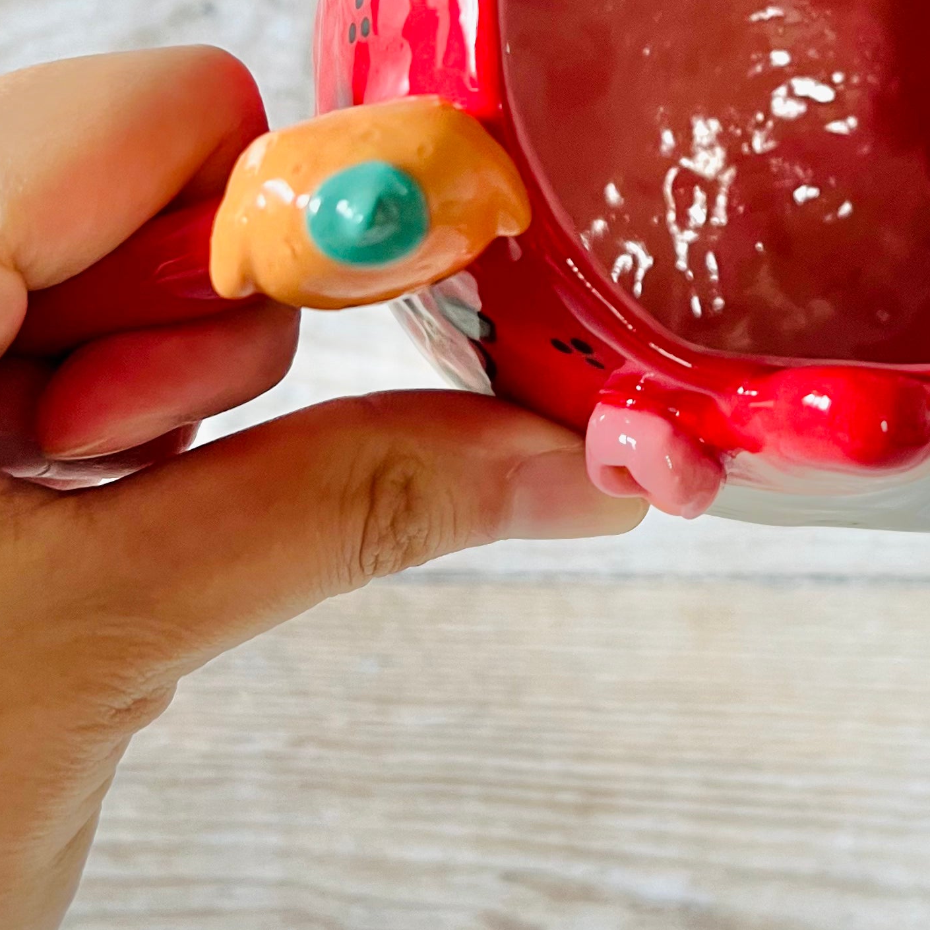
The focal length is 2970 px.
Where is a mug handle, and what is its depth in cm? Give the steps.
Pixel: (303, 227)
Endpoints: (24, 322), (507, 159)
Size in the image = sqrt((507 - 24)^2 + (322 - 159)^2) = 510 px
Actual size: about 4.6 cm
Depth = focal length * actual size / size in the image = 2970 * 4.6 / 510 = 26.8 cm
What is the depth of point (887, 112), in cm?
37.4
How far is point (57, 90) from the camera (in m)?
0.317
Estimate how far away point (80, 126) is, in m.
0.312
